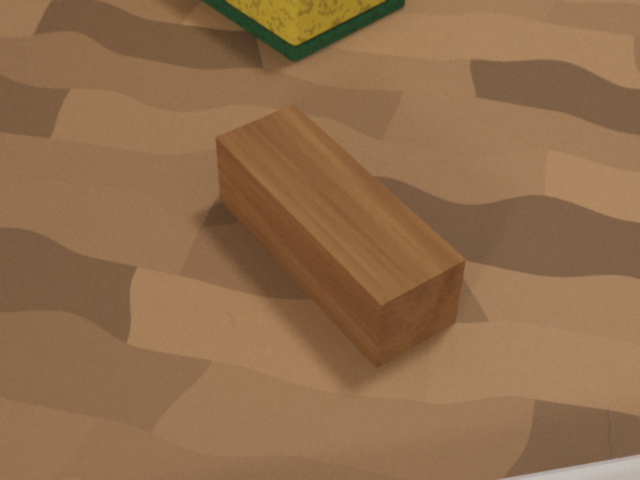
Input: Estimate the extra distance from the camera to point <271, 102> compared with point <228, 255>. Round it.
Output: Close to 2 inches.
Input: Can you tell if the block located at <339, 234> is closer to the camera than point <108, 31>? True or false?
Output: true
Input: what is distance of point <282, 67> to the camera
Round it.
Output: Roughly 14 inches.
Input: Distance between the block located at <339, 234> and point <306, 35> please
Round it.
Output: I get 4 inches.
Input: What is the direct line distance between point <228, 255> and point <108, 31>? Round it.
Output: Around 5 inches, point to point.
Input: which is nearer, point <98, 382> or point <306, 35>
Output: Point <98, 382> is closer.
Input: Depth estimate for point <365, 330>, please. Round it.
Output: 10 inches from the camera.
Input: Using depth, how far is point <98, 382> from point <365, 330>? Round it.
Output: Around 3 inches.
